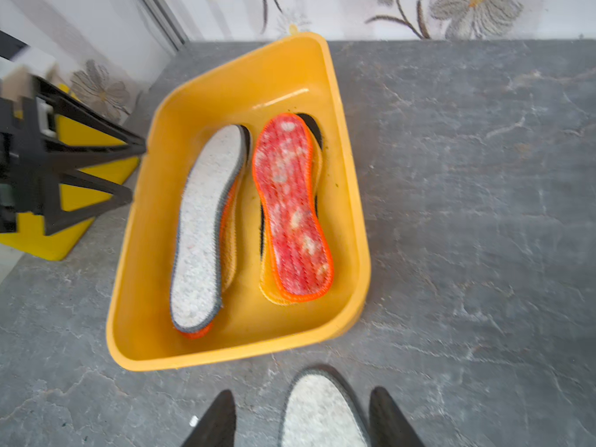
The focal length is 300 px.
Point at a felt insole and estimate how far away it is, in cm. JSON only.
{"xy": [195, 279], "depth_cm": 30.2}
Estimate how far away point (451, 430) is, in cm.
21.3
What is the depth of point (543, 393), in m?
0.204
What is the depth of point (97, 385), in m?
0.342
